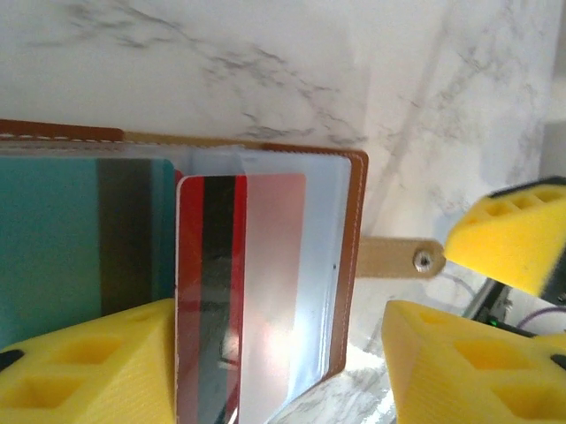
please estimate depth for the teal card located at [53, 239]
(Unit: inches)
3 in

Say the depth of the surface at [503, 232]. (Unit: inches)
6 in

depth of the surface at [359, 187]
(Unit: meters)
0.15 m

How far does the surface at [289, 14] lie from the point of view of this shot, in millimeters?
116 mm

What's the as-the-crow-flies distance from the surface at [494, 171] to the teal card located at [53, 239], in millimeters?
363 mm

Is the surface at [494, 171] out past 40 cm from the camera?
no

